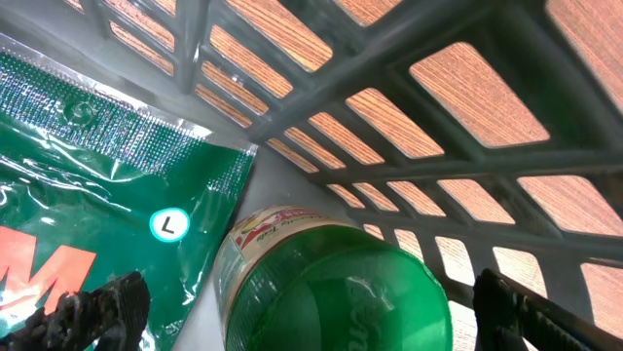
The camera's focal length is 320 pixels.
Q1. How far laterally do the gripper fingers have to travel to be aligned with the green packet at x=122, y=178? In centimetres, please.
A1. 7.7cm left

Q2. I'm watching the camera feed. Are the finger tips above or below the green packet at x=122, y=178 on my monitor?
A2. below

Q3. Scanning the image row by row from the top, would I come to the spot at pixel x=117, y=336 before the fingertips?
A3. no

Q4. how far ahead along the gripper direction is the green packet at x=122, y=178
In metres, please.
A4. 0.044m

